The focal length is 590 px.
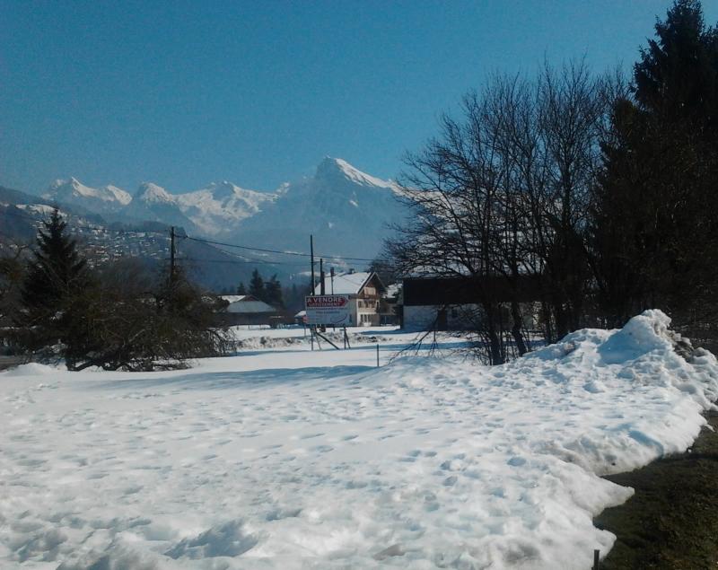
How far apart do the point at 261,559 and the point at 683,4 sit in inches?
1034

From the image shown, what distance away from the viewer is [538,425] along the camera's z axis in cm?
703

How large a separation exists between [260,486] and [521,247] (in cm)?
1424

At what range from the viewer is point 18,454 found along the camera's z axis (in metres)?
7.32

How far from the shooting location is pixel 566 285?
1752cm

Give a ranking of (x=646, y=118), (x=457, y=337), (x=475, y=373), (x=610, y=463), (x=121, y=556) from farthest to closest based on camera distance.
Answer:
(x=457, y=337)
(x=646, y=118)
(x=475, y=373)
(x=610, y=463)
(x=121, y=556)

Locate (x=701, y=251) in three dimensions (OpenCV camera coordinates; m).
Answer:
(8.68, -0.84, 15.05)

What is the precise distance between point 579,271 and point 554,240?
4.02 feet

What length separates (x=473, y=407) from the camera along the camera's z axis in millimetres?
8773

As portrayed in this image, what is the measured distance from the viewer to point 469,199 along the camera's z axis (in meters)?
18.3

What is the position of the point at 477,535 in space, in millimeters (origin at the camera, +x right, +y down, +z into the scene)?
(782, 1660, 3936)

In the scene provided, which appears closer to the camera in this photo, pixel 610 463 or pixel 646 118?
pixel 610 463

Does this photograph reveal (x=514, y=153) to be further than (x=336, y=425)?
Yes

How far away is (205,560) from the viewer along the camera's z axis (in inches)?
142

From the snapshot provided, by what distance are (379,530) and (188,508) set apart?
1675mm

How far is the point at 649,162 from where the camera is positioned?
16.0 meters

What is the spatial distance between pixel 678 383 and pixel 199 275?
32.5 metres

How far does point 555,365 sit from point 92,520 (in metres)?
8.89

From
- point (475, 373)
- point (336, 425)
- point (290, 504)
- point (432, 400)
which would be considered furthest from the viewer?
point (475, 373)

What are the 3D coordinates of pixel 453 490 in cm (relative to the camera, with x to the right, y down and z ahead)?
(77, 167, 483)

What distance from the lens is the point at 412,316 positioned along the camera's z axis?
6806 centimetres

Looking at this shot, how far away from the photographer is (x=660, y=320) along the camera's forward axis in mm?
12188

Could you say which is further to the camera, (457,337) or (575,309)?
(457,337)
